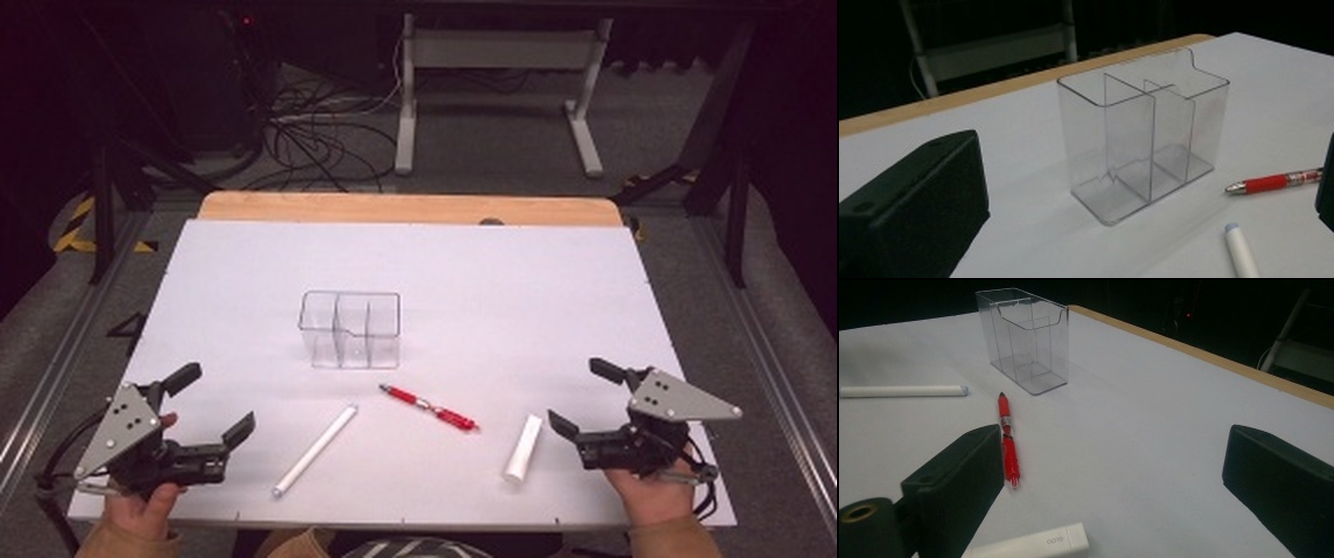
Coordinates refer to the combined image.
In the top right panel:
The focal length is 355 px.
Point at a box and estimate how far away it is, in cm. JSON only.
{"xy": [1144, 135], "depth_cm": 25.1}
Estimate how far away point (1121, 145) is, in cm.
24.2
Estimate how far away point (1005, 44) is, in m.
1.80
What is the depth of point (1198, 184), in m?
0.32
